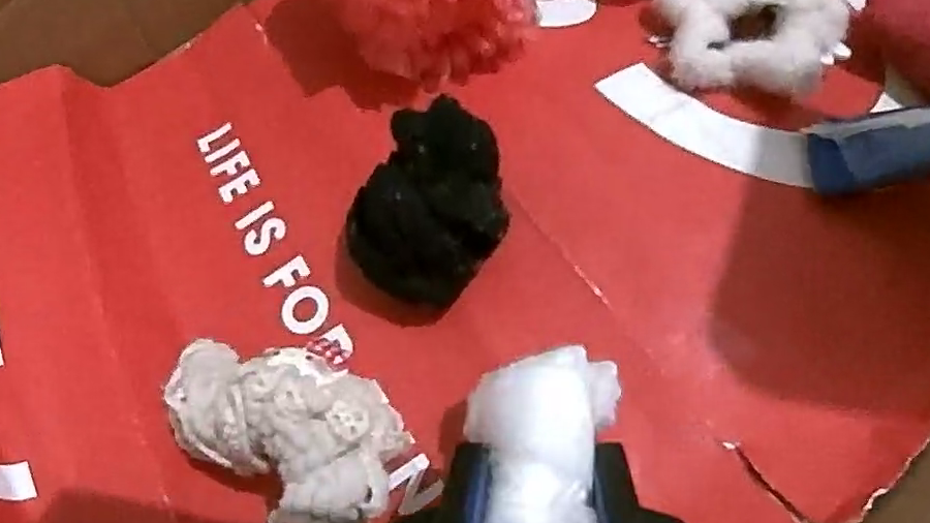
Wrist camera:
Input: Seen from the camera, does reaching the white fluffy scrunchie from its right put the hand between the black pom and the white fluffy scrunchie?
Output: No
Input: If the camera pans steadily, which direction, left or right, keeps the white fluffy scrunchie in view the longest?
Output: Right
